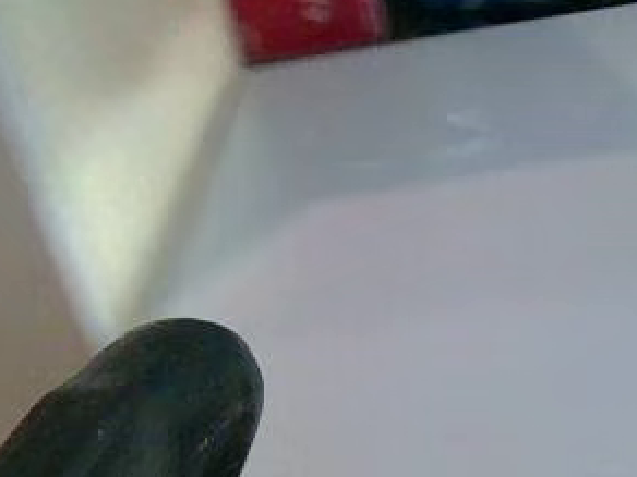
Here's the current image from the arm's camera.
Of point (127,284) and point (343,5), the lower depth value goes to point (127,284).
Of point (116,465) and point (208,327), the lower depth value goes to point (116,465).
Of point (44,255) and point (356,29), the lower depth value goes to point (44,255).
